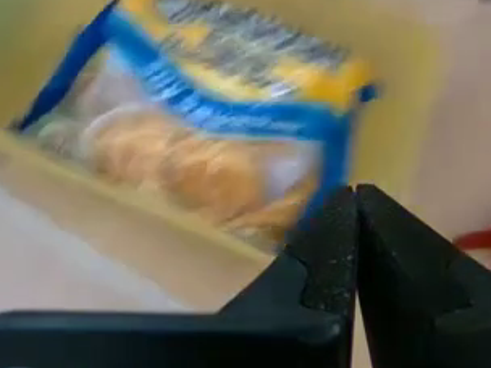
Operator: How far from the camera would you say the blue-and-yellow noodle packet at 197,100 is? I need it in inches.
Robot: approx. 9.3 in
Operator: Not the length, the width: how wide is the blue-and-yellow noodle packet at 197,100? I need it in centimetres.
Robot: approx. 9.7 cm
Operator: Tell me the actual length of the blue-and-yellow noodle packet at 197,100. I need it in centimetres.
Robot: approx. 13.9 cm
